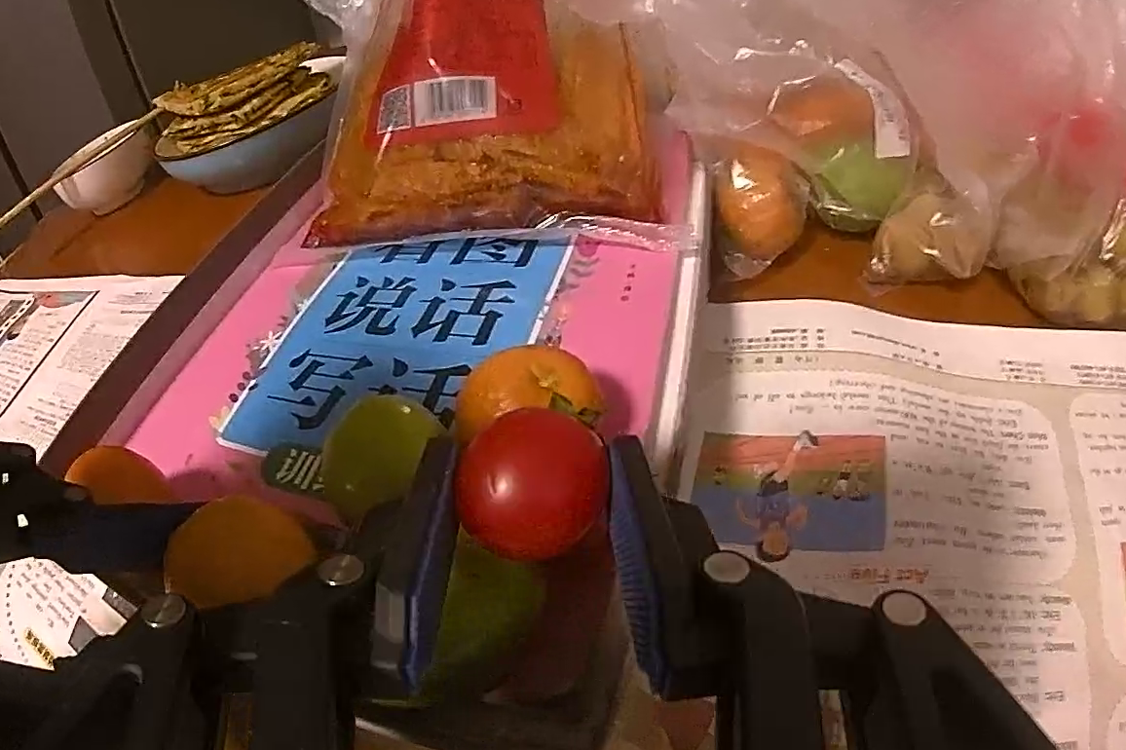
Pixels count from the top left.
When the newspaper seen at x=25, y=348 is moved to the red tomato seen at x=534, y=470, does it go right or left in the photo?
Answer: right
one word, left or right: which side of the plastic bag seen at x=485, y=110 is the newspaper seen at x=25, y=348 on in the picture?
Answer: left
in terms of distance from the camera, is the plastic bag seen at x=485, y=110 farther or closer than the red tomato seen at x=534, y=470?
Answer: farther
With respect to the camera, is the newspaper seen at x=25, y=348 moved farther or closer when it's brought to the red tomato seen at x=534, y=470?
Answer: closer
